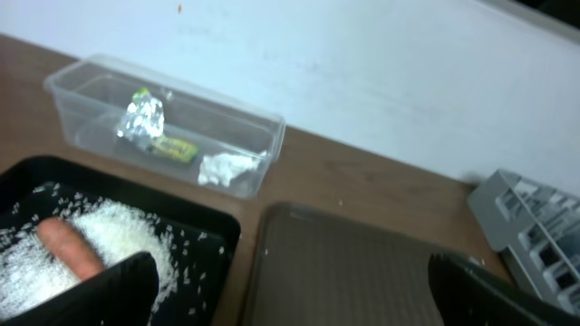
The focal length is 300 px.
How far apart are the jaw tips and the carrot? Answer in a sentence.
Distance from the claw tips to the carrot is estimated at 12.6 inches.
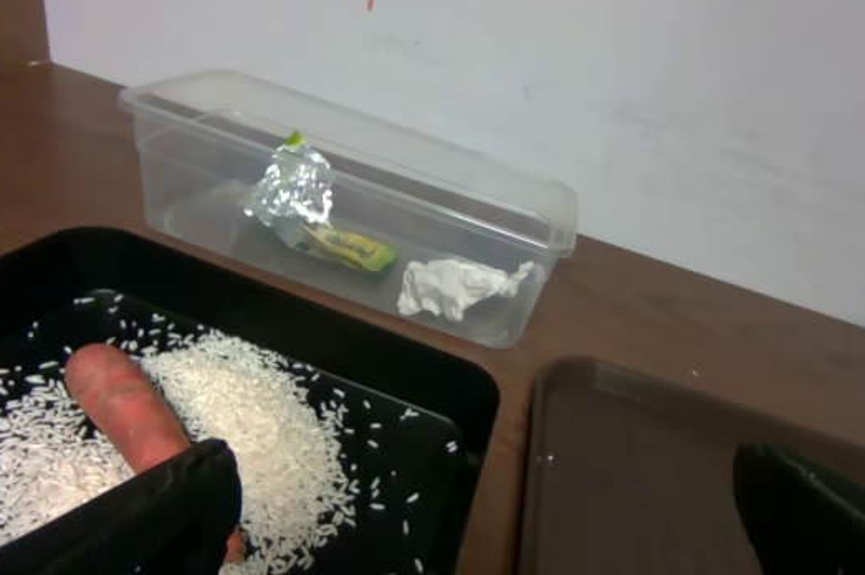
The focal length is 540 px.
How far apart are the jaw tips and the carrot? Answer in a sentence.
Distance from the claw tips to the carrot is estimated at 9.0 inches.
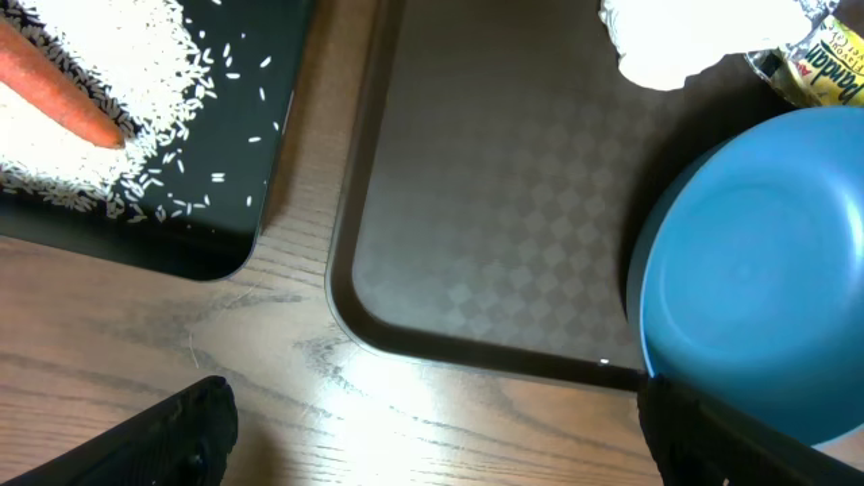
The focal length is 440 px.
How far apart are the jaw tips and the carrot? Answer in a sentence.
Distance from the claw tips to the carrot is estimated at 9.9 inches.
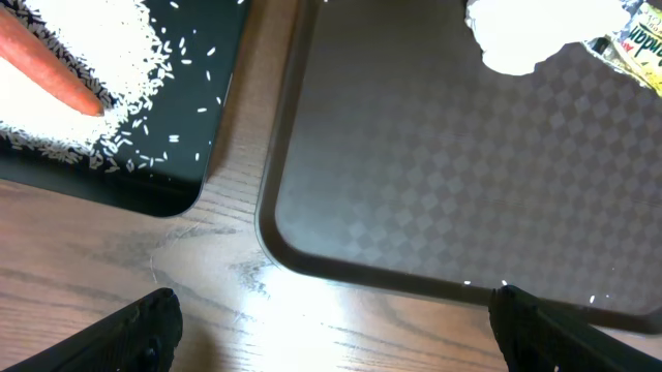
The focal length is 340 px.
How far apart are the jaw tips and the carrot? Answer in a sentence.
Distance from the claw tips to the carrot is estimated at 10.0 inches.
